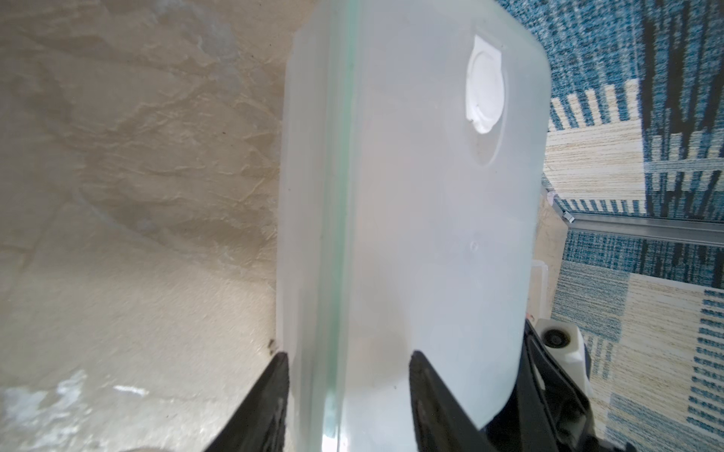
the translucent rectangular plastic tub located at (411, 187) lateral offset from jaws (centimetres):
2 to the right
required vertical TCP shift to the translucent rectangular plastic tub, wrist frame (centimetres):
5 up
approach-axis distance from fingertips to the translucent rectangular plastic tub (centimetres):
3
